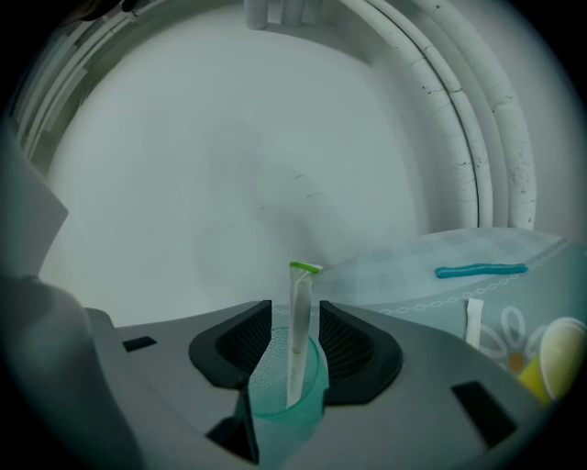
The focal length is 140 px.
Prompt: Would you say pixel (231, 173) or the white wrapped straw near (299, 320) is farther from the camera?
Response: Pixel (231, 173)

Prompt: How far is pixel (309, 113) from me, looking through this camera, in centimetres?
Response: 43.2 cm

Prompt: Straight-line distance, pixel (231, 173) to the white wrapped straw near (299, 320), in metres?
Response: 0.487 m

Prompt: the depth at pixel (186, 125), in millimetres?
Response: 375 mm

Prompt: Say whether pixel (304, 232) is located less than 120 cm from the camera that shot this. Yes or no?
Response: Yes

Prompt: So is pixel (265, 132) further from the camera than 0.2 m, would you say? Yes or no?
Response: Yes

